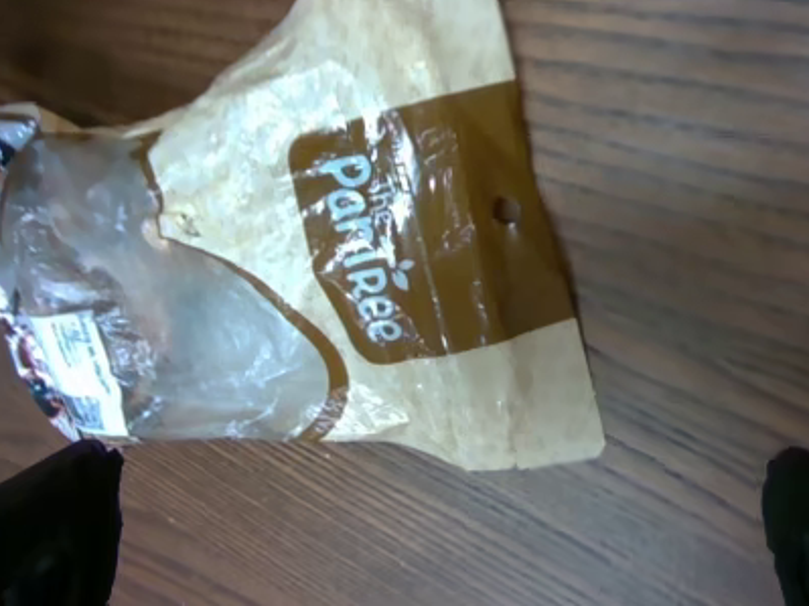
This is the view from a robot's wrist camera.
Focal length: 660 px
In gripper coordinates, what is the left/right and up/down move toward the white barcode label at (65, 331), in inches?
5.5 inches left, 2.1 inches down
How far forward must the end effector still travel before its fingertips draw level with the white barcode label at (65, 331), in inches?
4.8 inches
